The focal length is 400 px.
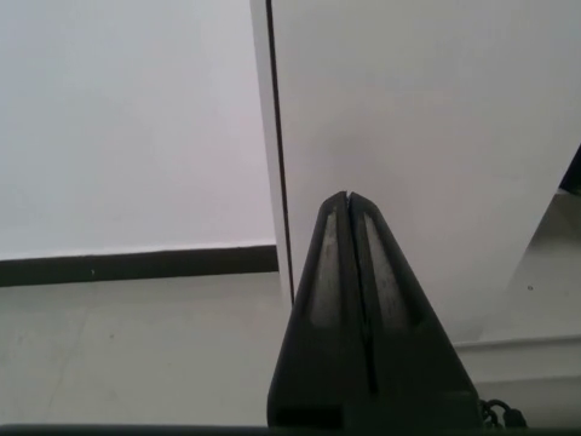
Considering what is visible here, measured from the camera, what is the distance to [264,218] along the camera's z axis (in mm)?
791

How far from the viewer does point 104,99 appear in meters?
0.632

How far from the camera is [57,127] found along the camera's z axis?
0.663 metres

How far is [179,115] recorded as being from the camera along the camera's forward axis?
649 millimetres

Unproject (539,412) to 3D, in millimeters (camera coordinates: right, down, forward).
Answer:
(421, 329, 642)

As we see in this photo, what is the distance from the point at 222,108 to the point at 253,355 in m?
0.447

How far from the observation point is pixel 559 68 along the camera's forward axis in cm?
29.2

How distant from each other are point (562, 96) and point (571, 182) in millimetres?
190

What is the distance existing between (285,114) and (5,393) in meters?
0.760

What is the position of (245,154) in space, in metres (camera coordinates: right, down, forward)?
(-0.079, -0.109, 0.697)

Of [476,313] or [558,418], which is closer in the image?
[476,313]

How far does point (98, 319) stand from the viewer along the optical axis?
825 mm

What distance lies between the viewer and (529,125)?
324mm

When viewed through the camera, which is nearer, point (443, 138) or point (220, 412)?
point (443, 138)

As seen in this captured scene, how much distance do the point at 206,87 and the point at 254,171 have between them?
166 mm

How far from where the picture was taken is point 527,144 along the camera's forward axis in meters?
0.337

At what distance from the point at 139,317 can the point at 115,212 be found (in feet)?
0.717

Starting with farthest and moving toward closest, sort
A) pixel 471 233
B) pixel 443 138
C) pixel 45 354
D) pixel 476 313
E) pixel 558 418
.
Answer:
pixel 45 354
pixel 558 418
pixel 476 313
pixel 471 233
pixel 443 138

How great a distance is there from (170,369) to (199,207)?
11.96 inches

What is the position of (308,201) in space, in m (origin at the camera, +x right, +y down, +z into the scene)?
(0.016, -0.015, 0.367)

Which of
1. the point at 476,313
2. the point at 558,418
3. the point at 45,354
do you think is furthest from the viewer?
the point at 45,354

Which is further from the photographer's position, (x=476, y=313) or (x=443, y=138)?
(x=476, y=313)

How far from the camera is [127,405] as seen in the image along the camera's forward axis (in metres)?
0.699
